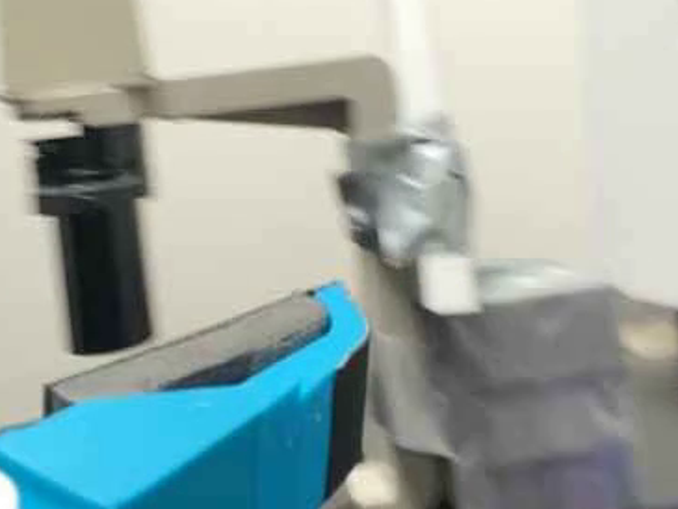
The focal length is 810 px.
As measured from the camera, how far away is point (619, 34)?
69.0 cm

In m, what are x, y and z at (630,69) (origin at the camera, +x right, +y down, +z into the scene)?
(0.234, -0.151, 0.686)

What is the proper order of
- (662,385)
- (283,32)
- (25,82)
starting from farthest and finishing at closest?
(283,32), (662,385), (25,82)

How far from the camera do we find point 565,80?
114.1cm

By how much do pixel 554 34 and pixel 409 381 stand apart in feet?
2.840

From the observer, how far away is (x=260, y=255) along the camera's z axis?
1.128 m

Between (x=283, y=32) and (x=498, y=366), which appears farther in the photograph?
(x=283, y=32)

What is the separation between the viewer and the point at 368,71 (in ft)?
1.258

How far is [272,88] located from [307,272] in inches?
30.16

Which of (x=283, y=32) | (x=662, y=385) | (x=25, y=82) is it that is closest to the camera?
(x=25, y=82)

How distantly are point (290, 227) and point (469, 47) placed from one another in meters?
0.350

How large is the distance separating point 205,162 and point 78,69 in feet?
2.478

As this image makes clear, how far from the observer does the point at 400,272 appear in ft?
1.296

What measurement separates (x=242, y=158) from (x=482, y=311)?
0.764 meters

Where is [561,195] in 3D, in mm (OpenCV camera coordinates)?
(303, -82, 1158)

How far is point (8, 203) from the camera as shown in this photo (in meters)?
1.062

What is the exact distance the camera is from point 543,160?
1152 mm

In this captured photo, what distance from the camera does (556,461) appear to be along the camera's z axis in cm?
40.0

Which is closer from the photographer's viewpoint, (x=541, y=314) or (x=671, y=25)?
(x=541, y=314)

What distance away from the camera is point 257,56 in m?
1.079

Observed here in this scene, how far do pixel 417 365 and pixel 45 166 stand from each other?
0.651 ft

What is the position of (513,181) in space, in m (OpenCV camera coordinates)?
(0.239, -0.103, 1.154)

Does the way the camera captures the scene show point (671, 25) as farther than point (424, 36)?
Yes
